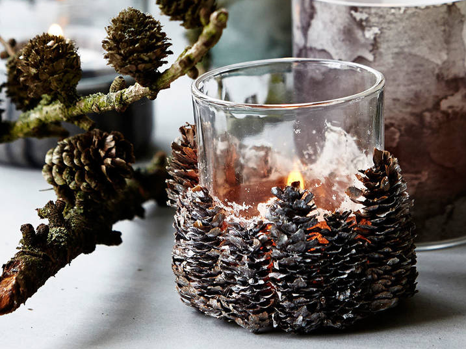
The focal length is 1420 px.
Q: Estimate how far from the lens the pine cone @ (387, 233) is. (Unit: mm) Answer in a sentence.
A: In this image, the depth of the pine cone @ (387, 233) is roughly 528 millimeters.
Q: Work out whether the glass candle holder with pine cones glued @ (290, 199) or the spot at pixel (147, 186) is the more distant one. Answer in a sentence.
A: Out of the glass candle holder with pine cones glued @ (290, 199) and the spot at pixel (147, 186), the one further from the camera is the spot at pixel (147, 186).
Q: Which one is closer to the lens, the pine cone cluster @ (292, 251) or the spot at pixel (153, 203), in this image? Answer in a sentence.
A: Weighing the pine cone cluster @ (292, 251) against the spot at pixel (153, 203) for camera distance, the nearer is the pine cone cluster @ (292, 251).
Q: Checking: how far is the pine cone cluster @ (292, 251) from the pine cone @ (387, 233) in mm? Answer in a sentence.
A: As the crow flies, the pine cone cluster @ (292, 251) to the pine cone @ (387, 233) is 39 millimeters.
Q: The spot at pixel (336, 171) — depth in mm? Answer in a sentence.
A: The spot at pixel (336, 171) is at a depth of 541 millimeters.
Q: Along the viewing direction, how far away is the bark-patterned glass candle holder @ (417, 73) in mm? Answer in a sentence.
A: In this image, the depth of the bark-patterned glass candle holder @ (417, 73) is roughly 586 millimeters.
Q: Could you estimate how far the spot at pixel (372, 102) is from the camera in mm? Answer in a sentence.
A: By my estimate, the spot at pixel (372, 102) is 536 millimeters from the camera.
